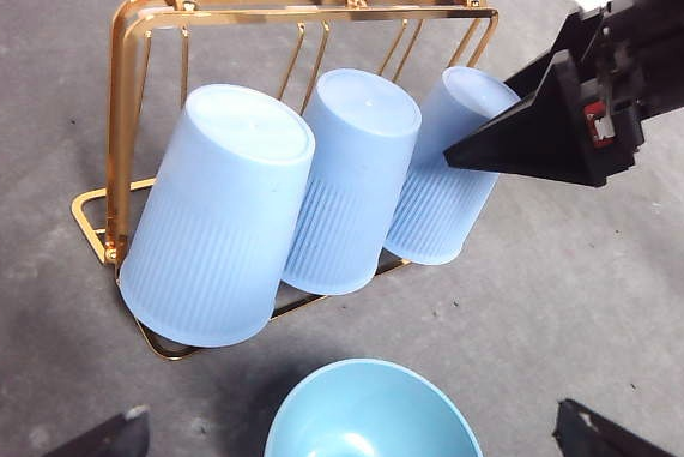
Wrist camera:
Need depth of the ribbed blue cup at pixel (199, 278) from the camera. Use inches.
9.9 inches
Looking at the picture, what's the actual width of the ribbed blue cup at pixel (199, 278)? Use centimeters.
6.7 centimeters
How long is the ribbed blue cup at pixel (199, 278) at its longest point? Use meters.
0.126 meters
